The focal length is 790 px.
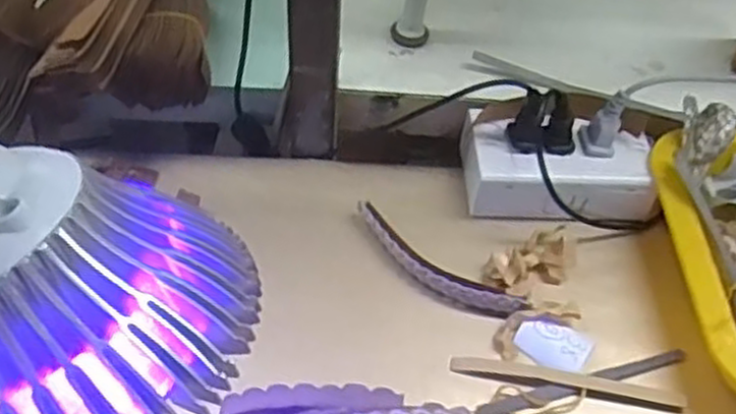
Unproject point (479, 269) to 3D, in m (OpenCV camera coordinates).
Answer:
(0.071, 0.039, 0.498)

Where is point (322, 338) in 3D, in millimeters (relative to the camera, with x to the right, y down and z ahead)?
(-27, 77, 461)

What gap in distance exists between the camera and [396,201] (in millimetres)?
531

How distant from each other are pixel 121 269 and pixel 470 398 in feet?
1.061

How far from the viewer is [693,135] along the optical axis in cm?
51.6

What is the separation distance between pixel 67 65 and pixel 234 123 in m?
0.123

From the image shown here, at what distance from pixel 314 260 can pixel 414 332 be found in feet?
0.253

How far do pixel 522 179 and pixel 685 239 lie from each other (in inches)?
4.09

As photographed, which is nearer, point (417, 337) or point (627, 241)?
point (417, 337)

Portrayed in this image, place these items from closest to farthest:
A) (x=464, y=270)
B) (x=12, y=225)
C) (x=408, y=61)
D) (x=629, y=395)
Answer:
(x=12, y=225) → (x=629, y=395) → (x=464, y=270) → (x=408, y=61)

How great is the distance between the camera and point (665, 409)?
1.465ft

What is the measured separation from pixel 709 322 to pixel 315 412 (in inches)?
9.64

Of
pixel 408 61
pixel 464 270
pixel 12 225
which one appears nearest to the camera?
pixel 12 225

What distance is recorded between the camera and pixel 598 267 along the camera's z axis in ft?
1.653

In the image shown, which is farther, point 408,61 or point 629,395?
point 408,61

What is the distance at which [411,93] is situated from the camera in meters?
0.549

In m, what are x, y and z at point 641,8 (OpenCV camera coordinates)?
(0.216, -0.156, 0.620)

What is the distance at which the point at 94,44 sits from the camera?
478mm

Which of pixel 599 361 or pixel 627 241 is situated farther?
pixel 627 241

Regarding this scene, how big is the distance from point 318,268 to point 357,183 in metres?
0.078

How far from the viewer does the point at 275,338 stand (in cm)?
45.4

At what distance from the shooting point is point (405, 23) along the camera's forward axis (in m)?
0.570

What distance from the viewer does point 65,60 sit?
468 millimetres
